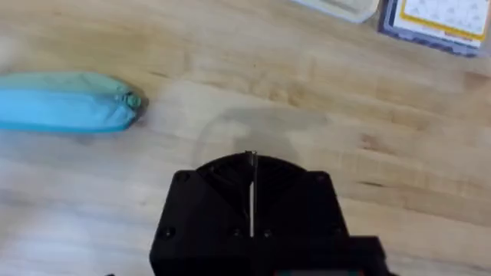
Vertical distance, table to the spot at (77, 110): 7.2 cm
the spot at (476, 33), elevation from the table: 3.7 cm
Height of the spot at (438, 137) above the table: 0.0 cm
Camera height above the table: 46.2 cm
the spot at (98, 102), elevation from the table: 7.8 cm
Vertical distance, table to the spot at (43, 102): 8.6 cm
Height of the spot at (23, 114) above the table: 6.0 cm
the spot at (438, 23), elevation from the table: 3.6 cm
